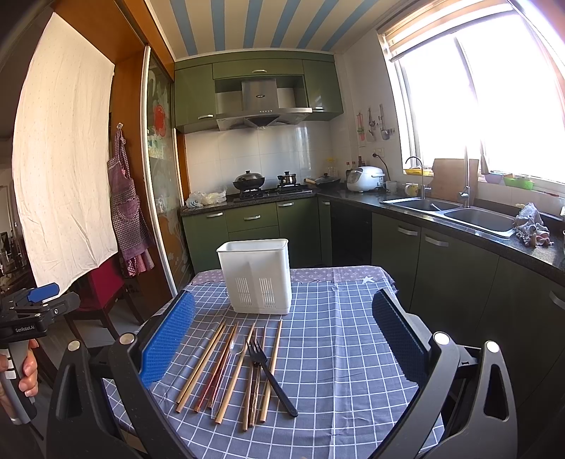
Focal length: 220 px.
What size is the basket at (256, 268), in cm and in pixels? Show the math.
Real span ≈ 16.5 cm
Opposite edges: (252, 240), (256, 313)
Span in the image = √((256 − 252)² + (313 − 240)²) = 73 px
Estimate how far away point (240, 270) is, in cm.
43.5
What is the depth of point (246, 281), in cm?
44.0
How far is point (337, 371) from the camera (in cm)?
28.2
